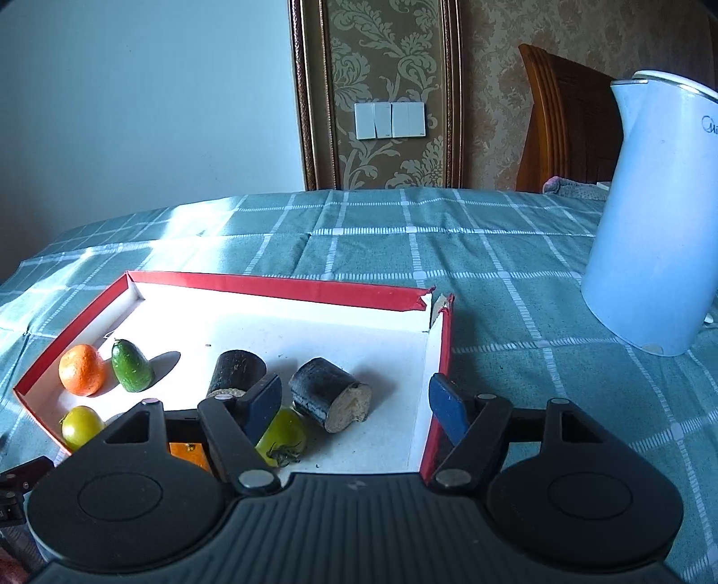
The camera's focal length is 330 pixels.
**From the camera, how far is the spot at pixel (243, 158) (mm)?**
744 millimeters.

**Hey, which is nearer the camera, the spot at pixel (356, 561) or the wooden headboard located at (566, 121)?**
The spot at pixel (356, 561).

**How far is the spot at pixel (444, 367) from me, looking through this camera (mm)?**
182 millimeters.

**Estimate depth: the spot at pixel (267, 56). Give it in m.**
0.605 meters.

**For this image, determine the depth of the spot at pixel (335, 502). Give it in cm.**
5.0 centimeters.

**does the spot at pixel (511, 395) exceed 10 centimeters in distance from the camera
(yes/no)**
Yes.

